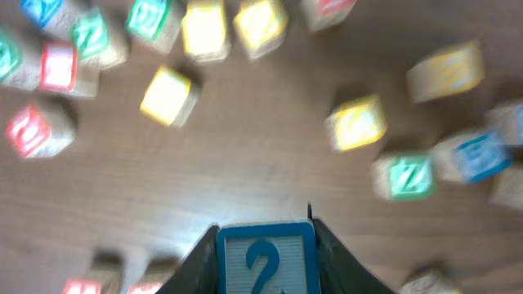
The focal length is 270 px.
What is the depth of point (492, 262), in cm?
23.0
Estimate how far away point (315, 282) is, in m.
0.076
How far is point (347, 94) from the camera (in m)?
0.235
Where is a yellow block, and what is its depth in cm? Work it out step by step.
Pixel: (356, 122)
Edge pixels: (350, 101), (363, 144)
Span in pixels = √((363 - 350)² + (144 - 101)²) = 45 px
Real span ≈ 3.5 cm
Depth = focal length · real span / span in pixels = 270 · 3.5 / 45 = 21.0 cm
